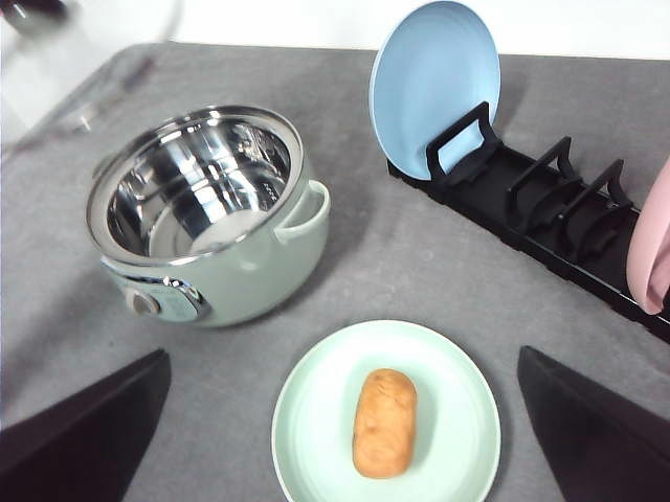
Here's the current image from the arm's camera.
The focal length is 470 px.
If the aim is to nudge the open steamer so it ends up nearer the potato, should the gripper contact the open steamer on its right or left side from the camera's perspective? left
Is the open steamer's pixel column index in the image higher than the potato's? no
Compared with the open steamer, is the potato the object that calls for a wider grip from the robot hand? no
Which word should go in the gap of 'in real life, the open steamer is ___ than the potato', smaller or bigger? bigger
